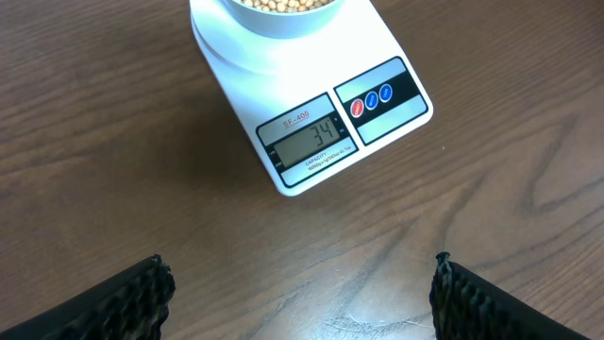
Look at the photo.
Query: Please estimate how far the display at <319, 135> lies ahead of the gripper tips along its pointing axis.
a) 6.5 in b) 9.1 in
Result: a
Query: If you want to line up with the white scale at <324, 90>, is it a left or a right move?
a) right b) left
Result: a
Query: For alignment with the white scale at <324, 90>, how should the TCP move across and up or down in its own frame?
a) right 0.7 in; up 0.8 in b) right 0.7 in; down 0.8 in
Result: a
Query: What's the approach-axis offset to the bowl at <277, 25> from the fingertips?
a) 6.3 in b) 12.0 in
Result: a
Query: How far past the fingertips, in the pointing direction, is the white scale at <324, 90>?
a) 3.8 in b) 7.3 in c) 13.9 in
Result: b
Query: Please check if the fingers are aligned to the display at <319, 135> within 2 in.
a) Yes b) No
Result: a
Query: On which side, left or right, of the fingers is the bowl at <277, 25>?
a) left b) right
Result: a
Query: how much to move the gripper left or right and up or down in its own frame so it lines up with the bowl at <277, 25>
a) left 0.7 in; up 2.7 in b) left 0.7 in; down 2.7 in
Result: a
